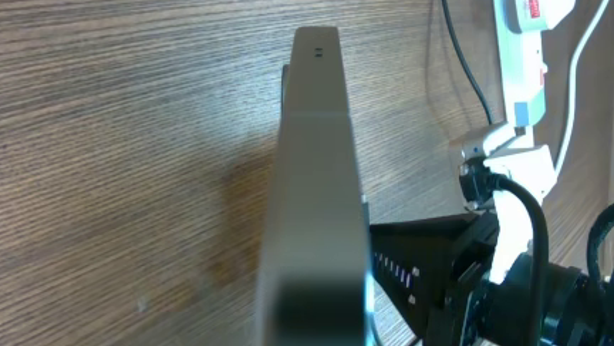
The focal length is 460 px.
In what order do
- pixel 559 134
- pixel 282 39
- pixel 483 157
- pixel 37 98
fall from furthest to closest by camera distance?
pixel 559 134 > pixel 282 39 > pixel 483 157 > pixel 37 98

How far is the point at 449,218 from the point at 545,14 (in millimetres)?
230

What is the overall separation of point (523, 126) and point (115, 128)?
41.7 centimetres

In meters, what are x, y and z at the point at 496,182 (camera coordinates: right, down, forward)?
(0.098, 0.005, 0.235)

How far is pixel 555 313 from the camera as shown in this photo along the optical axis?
232 millimetres

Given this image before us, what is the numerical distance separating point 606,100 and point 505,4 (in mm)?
442

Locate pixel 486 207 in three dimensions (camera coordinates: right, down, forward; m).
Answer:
(0.097, 0.018, 0.245)

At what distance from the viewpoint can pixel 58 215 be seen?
0.196 m

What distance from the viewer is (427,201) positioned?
1.302ft

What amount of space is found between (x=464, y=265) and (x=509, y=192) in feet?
0.167

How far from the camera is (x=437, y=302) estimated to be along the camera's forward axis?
0.258m

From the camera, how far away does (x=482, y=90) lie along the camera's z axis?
0.449 metres

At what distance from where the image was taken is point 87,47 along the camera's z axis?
0.200 meters

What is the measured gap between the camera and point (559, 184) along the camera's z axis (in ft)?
2.089

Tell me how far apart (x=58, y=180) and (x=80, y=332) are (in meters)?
0.070

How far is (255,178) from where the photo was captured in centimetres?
26.6

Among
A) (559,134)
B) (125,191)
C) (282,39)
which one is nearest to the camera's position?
(125,191)

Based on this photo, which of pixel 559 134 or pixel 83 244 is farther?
pixel 559 134

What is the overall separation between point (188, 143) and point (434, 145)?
0.235 m

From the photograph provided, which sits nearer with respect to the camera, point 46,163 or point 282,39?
point 46,163

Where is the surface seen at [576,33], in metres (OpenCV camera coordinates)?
(0.360, -0.186, 0.619)

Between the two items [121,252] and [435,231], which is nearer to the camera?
[121,252]

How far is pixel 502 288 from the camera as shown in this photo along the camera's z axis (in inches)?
9.89
